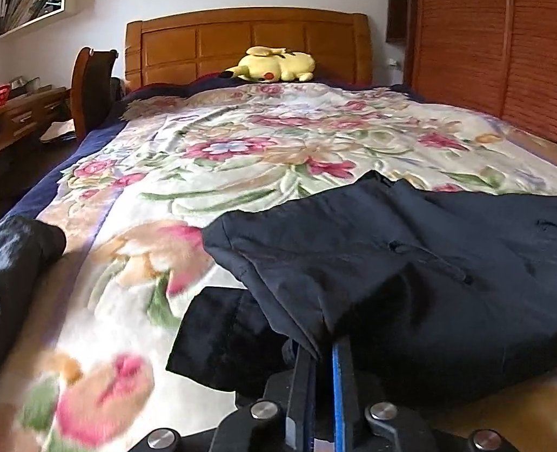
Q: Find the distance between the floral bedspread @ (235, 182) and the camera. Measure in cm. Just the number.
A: 51.5
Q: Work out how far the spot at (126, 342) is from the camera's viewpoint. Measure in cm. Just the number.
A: 22.7
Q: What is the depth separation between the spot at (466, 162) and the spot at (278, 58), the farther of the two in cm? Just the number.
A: 94.5
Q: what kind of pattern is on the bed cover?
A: It has a print of large pink and peach flowers with green leaves on a pale background.
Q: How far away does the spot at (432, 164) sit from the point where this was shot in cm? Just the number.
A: 60.3
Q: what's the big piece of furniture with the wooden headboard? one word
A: Bed
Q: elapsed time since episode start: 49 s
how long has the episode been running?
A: 49 seconds
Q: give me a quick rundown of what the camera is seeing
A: A bedroom with a large bed under a flowery cover, and a dark garment draped near the gripper in the foreground. A yellow plush toy sits by the wooden headboard. There's a wooden desk on the left and reddish-brown slatted doors on the right.
